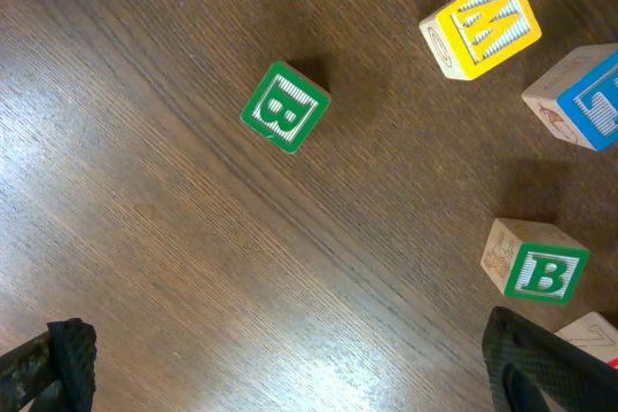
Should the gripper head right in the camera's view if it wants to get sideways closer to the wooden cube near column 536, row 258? yes
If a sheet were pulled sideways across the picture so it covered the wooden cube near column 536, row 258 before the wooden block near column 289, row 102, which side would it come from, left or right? right
